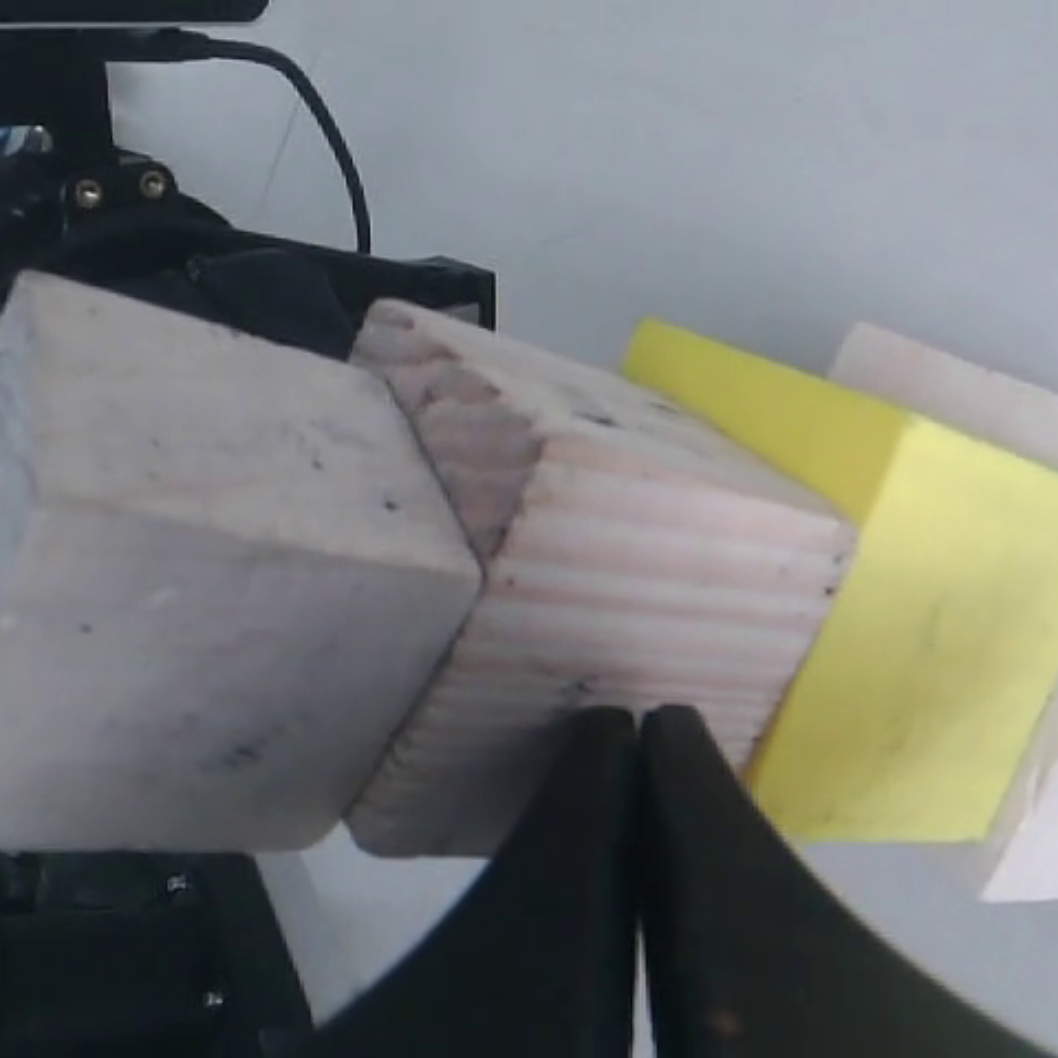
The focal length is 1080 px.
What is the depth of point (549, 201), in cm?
47.4
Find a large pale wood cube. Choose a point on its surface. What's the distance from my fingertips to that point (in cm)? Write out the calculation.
Where the fingertips would meet: at (638, 792), depth: about 12.0 cm
Large pale wood cube: at (199, 567), depth: about 9.2 cm
Forward = object depth - fingertip depth = 9.2 - 12.0 = -2.8 cm
Right of the fingertips: about -3.7 cm
Down from the fingertips: about -2.7 cm
Straight-line distance = sqrt(forward^2 + right^2 + down^2) = sqrt((-2.8)^2 + (-3.7)^2 + (-2.7)^2) = 5.4 cm
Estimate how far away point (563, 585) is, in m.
0.116
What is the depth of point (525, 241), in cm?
48.2
